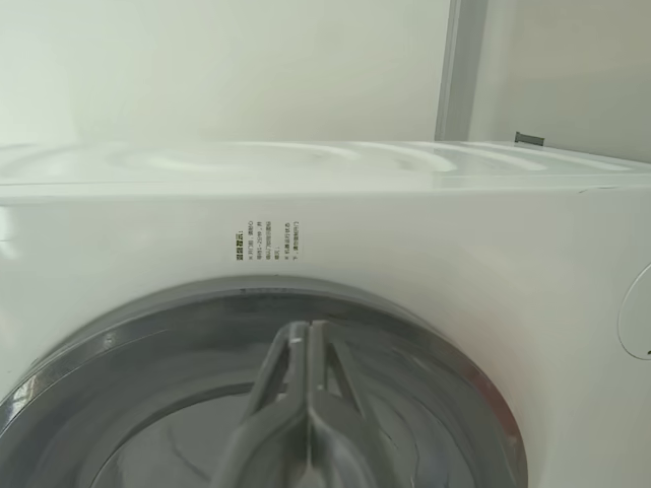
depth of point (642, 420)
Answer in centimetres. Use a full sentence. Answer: The range from the camera to point (642, 420) is 49.9 cm.
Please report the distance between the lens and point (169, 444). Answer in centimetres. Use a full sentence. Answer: The distance between the lens and point (169, 444) is 43.3 cm.
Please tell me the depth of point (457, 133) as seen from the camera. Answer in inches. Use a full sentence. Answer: Looking through the camera, point (457, 133) is about 42.9 in away.
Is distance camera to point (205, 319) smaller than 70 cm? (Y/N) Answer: Y.
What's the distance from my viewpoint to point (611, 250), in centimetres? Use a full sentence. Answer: The camera is separated from point (611, 250) by 44.7 cm.
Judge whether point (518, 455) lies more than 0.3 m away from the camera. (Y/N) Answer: Y.
